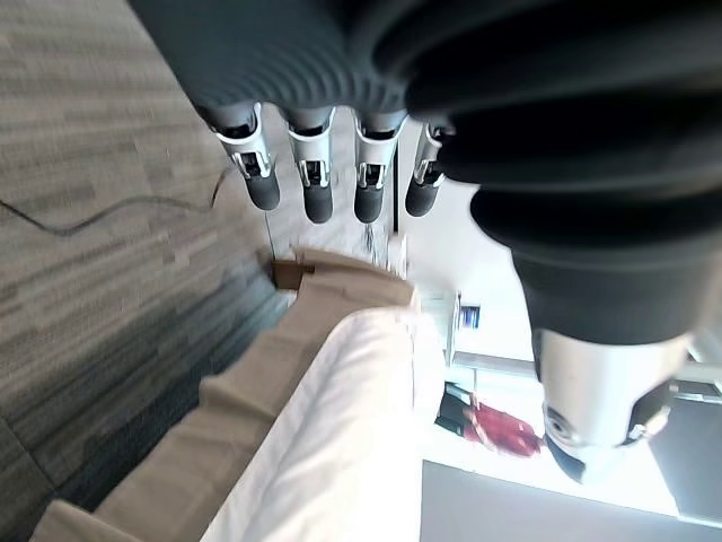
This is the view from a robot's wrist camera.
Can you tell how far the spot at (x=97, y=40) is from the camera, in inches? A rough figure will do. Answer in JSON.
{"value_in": 26}

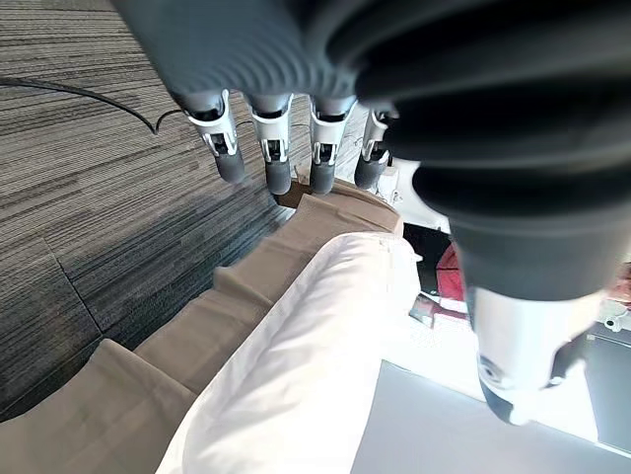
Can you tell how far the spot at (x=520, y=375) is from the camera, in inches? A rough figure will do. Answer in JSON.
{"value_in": 6}

